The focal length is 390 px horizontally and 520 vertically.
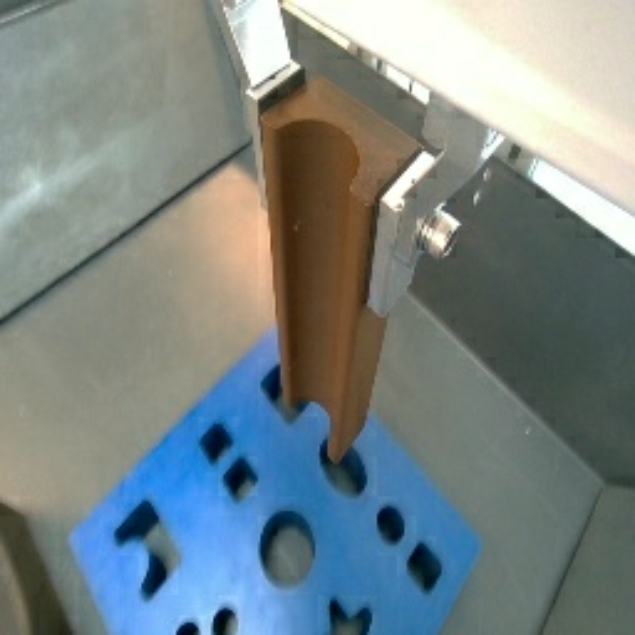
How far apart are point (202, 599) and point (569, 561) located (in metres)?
0.317

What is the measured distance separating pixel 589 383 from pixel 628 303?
0.072 m

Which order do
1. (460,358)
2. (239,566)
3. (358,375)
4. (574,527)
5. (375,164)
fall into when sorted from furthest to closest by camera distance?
(460,358), (574,527), (239,566), (358,375), (375,164)

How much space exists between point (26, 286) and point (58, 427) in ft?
0.479

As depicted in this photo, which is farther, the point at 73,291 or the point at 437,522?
the point at 73,291

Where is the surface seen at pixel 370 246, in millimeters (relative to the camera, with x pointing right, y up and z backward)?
(18, 16, -117)

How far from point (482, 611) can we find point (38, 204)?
55.7cm

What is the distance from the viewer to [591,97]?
0.204ft

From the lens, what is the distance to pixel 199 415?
1.118ft

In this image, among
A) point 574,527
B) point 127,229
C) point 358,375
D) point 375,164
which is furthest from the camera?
point 127,229

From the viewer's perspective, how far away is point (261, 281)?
0.471 meters

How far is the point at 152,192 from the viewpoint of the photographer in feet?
1.673

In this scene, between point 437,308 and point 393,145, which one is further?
point 437,308

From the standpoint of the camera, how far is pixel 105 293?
0.458m

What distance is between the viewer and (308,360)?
0.206 m

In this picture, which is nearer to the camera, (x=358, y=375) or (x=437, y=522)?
(x=358, y=375)

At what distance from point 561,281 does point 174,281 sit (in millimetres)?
405

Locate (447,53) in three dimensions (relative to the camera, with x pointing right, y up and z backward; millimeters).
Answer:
(27, 39, -75)

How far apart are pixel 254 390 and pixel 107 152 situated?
315 mm

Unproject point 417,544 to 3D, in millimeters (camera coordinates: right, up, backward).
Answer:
(85, -134, -303)

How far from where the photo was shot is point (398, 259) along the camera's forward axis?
0.378ft

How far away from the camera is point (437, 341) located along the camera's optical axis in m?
0.440

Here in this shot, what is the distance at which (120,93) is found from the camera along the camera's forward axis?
483mm
